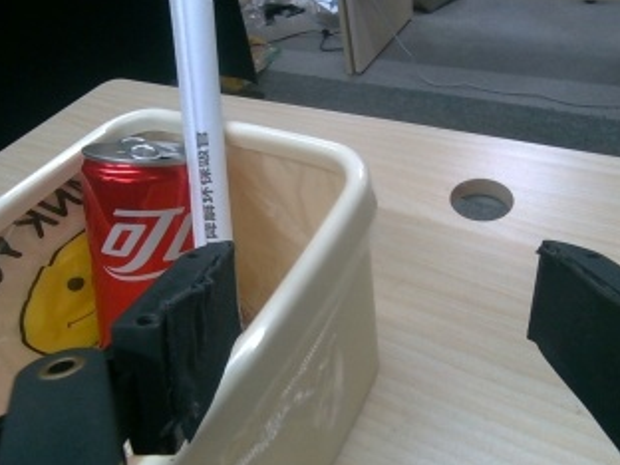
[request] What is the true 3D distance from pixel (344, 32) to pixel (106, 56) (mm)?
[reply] about 831 mm
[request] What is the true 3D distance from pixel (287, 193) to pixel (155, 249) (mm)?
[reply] about 65 mm
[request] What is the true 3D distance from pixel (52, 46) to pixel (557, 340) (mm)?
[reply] about 1367 mm
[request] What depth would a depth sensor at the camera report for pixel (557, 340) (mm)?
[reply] about 84 mm
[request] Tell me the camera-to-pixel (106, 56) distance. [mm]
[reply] about 1280 mm
